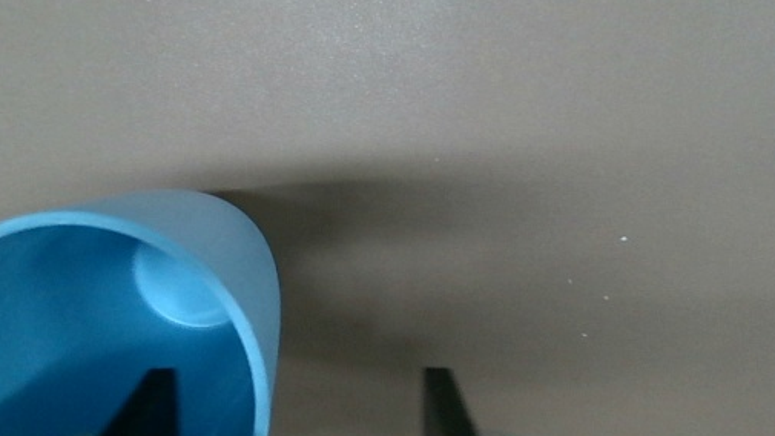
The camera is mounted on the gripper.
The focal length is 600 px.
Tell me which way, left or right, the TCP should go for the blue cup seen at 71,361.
Left.

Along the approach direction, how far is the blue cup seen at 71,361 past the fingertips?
16 mm more.

